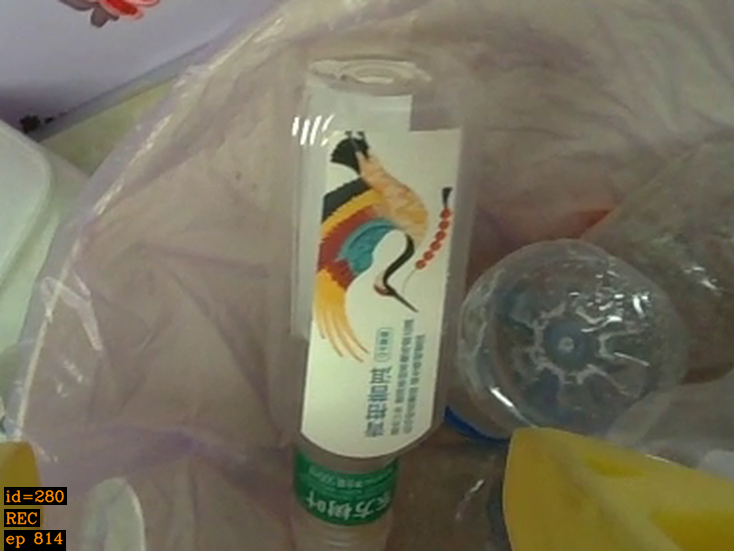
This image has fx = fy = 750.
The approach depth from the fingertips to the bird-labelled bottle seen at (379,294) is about 5 in.
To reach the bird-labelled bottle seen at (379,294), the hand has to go right.
